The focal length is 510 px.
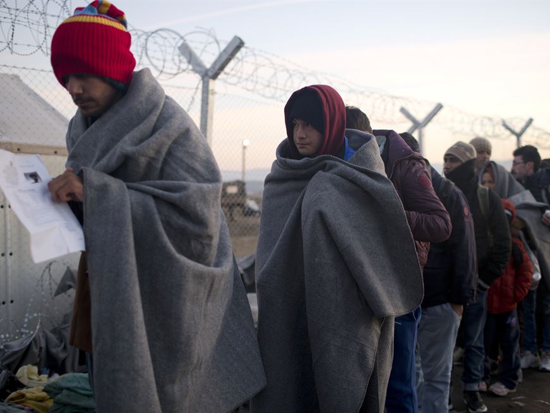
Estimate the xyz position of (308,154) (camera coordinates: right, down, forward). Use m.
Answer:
(0.17, -0.26, 2.62)

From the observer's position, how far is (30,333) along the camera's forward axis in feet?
14.0

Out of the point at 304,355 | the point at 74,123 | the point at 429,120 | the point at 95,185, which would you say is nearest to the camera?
the point at 95,185

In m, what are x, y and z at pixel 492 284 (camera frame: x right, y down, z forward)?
(1.90, 0.68, 4.45)

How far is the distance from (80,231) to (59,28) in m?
0.73

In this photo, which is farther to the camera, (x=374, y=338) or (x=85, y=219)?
(x=374, y=338)

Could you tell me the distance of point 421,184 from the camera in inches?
109

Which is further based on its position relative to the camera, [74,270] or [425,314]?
[74,270]

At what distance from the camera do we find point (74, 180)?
1.63 meters

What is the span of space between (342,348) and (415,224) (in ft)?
2.55

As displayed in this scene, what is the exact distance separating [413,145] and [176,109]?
1934 mm

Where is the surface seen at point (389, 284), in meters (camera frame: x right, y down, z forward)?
(0.53, 0.36, 2.34)

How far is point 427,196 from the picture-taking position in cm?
275

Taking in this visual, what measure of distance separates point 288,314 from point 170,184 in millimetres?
952

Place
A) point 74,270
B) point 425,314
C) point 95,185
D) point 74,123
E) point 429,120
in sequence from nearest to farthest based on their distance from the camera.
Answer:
point 95,185
point 74,123
point 425,314
point 74,270
point 429,120

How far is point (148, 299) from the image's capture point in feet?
5.64

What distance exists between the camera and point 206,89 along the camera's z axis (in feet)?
16.2

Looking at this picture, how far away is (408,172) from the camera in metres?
2.79

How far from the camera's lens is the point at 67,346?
4.27 metres

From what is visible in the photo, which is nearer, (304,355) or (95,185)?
(95,185)

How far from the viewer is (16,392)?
3.35 m

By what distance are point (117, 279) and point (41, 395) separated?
226 centimetres

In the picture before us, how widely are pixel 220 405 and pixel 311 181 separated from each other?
3.51 ft
